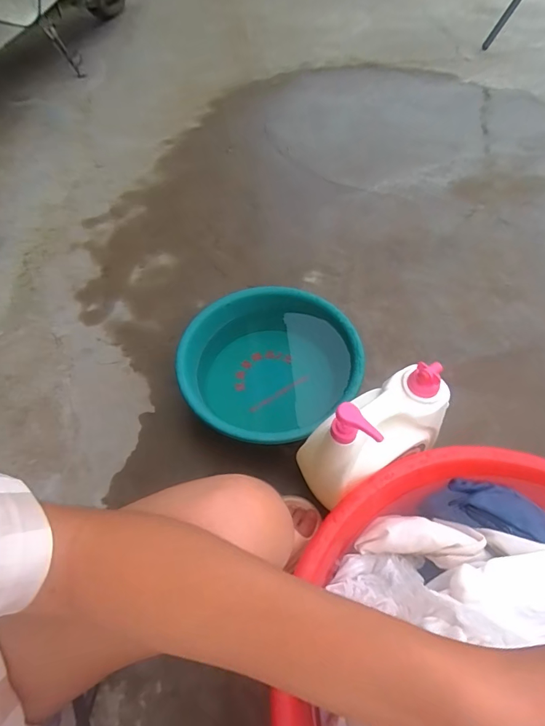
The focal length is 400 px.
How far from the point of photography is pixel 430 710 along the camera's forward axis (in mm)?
164

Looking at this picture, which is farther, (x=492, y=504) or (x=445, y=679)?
(x=492, y=504)

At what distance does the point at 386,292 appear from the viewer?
105.7 centimetres

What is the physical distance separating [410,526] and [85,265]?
1.069 meters

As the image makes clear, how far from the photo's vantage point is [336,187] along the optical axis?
131.2 cm

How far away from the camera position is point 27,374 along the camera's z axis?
966 millimetres

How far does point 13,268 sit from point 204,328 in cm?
76.1

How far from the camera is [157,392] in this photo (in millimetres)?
888

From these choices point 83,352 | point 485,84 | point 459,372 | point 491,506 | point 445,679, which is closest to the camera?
point 445,679

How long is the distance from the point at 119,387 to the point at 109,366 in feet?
0.243

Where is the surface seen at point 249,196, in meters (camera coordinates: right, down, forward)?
(-0.079, -0.567, 1.375)

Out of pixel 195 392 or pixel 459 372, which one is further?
pixel 459 372

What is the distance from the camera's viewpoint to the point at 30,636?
12.34 inches

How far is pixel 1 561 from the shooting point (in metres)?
0.194

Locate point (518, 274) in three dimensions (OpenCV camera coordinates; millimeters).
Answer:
(652, -234, 1071)

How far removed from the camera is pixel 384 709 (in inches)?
6.80

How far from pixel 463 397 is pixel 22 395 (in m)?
0.983

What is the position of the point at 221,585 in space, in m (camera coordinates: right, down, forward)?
(-0.026, 0.114, 0.207)

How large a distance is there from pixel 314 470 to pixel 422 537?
0.571ft

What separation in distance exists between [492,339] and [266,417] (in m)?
0.566

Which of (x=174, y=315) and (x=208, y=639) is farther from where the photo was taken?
(x=174, y=315)

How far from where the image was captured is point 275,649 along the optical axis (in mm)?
188

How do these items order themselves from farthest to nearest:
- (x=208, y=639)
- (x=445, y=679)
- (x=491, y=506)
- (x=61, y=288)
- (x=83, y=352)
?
1. (x=61, y=288)
2. (x=83, y=352)
3. (x=491, y=506)
4. (x=208, y=639)
5. (x=445, y=679)
